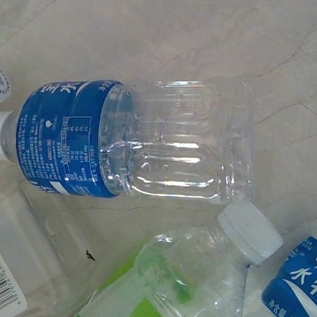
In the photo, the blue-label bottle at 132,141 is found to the left of the gripper.
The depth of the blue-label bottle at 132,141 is 16.6 cm.
